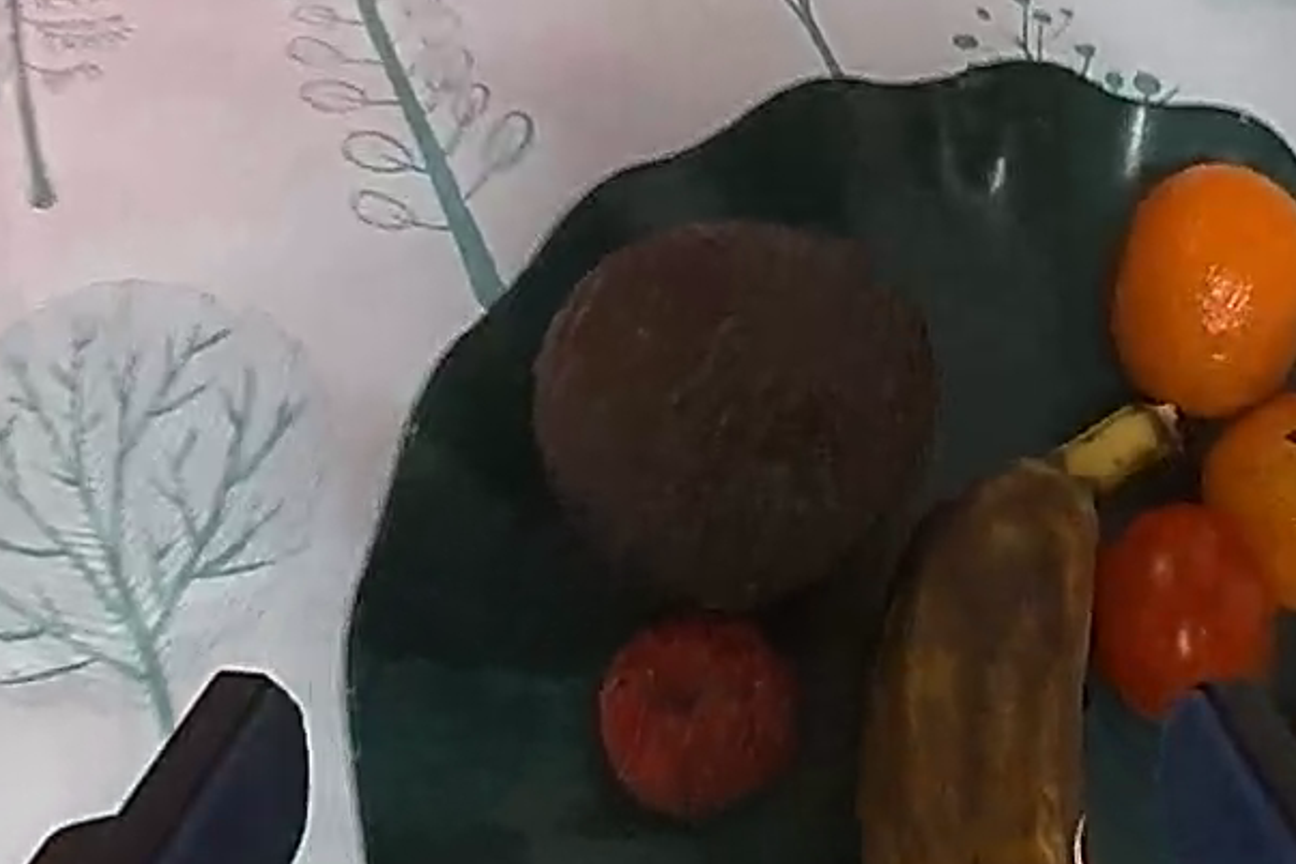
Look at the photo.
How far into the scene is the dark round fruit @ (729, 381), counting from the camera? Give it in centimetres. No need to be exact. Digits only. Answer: 19
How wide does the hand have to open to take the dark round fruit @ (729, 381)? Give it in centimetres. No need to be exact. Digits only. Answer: 6
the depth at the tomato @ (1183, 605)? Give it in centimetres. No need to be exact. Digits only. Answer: 21
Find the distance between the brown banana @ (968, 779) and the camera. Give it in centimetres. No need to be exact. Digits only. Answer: 19
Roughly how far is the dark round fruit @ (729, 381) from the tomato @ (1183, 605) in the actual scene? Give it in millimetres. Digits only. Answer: 85
